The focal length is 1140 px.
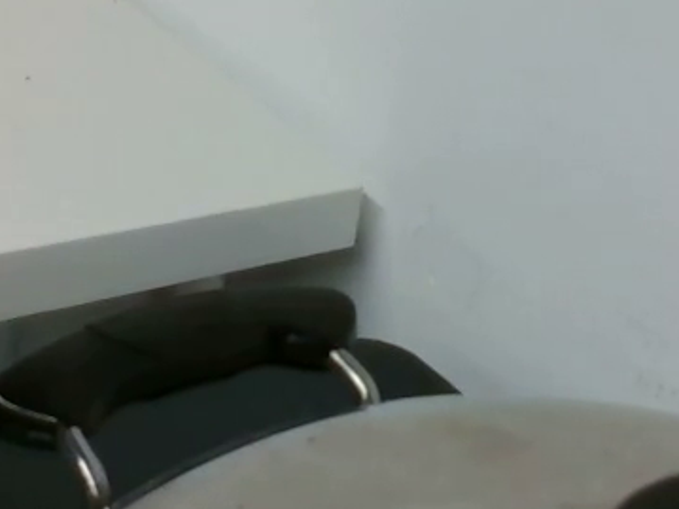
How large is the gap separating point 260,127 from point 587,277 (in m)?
0.23

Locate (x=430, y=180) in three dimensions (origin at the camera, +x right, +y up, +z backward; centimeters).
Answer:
(4.5, 3.6, -56.7)

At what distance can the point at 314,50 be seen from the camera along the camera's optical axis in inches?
24.50

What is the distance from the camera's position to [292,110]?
25.71 inches

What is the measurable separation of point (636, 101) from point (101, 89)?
0.33 meters

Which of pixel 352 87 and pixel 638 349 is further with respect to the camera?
pixel 352 87

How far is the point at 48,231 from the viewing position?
0.53 m

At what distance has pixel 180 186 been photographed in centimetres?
57.7

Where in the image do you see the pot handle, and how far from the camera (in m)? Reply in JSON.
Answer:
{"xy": [176, 347], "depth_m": 0.230}

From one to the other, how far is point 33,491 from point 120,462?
0.04 metres

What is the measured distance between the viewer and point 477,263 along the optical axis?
0.55m

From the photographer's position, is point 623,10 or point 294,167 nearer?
point 623,10

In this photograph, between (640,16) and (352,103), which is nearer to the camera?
(640,16)

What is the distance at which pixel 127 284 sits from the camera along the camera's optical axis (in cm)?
55.1

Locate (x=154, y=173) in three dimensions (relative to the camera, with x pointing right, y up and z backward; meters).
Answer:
(-0.095, 0.042, -0.585)

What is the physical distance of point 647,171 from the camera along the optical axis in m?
0.46

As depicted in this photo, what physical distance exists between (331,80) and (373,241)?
8.8cm

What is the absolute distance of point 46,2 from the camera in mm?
768
